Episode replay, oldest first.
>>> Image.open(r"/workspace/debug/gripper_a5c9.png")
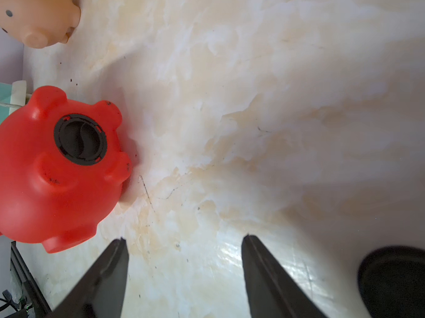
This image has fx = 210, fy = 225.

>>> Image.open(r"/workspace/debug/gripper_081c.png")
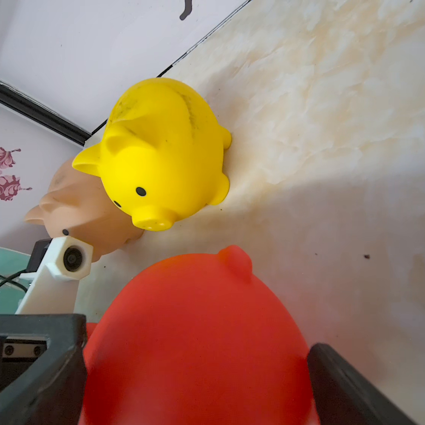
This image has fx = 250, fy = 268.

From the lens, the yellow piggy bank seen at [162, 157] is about 0.176 m away.
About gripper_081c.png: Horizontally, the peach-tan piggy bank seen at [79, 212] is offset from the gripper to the left.
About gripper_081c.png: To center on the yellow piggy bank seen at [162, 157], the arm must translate left.
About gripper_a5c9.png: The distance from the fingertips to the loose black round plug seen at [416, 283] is 0.085 m.
